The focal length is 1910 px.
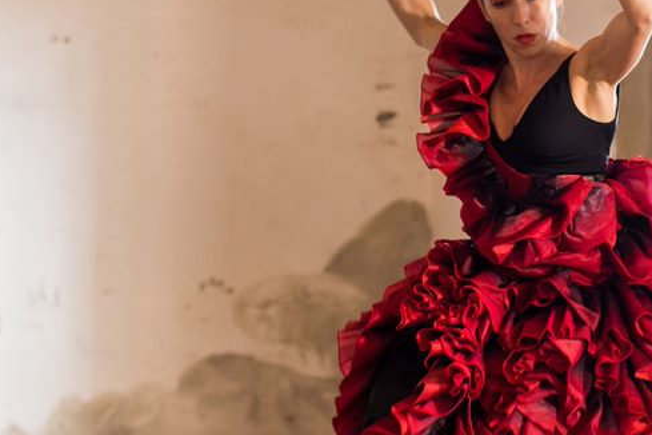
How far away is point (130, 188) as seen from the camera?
27.9 ft

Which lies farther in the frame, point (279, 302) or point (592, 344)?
point (279, 302)

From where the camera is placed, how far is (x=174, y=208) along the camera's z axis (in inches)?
337

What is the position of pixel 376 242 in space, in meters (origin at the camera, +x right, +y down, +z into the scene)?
(0.24, 0.11, 8.90)

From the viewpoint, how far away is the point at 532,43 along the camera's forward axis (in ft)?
12.7

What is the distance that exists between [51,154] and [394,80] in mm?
1686

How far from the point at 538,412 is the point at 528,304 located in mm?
231

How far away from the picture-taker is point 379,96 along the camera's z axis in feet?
29.5

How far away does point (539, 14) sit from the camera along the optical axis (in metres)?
3.81

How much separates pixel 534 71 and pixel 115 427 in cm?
483

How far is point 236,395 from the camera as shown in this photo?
8.58 m

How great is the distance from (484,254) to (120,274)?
189 inches

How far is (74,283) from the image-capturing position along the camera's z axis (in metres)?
8.36

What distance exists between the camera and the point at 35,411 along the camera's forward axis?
8247 mm

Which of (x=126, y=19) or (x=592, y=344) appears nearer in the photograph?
(x=592, y=344)

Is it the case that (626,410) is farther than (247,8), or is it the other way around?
(247,8)

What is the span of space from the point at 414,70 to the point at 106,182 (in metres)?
1.59

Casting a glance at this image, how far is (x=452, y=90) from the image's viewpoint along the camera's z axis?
3952 mm

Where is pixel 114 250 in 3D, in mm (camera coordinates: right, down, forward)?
(-930, 145, 8446)

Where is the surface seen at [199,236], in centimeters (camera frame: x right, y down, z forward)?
(-57, 9, 860)

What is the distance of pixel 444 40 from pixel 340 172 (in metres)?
4.89
